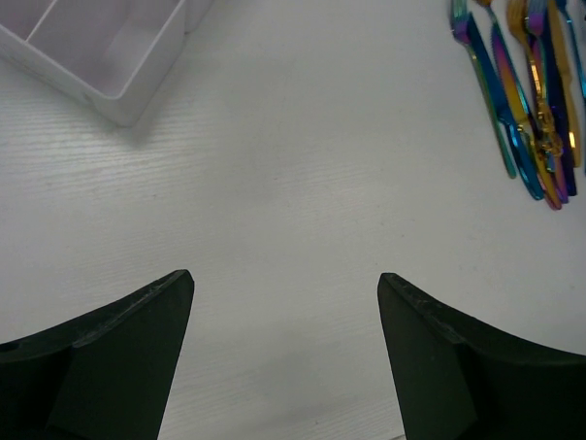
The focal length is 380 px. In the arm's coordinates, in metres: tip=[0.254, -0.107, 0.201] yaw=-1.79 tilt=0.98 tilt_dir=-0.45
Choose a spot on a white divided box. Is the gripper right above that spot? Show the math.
White divided box: at (105, 50)
Going straight down, the gripper lands at: (222, 268)
Error right in the picture ≈ -0.095 m
Error up in the picture ≈ 0.167 m
Picture right, in the arm's axes = (cos(yaw), sin(yaw)) = (cos(-1.79), sin(-1.79)) = (-0.217, -0.976)
Picture up, in the arm's axes = (-sin(yaw), cos(yaw)) = (0.976, -0.217)
Move = error right * picture right + error up * picture up = -0.095 * (-0.217, -0.976) + 0.167 * (0.976, -0.217) = (0.184, 0.056) m
Target = tip + move = (0.254, -0.107) + (0.184, 0.056) = (0.438, -0.051) m
Distance to move = sqrt(0.184^2 + 0.056^2) = 0.192 m
Lined up (within 0.02 m)? 0.192 >= 0.02, so no
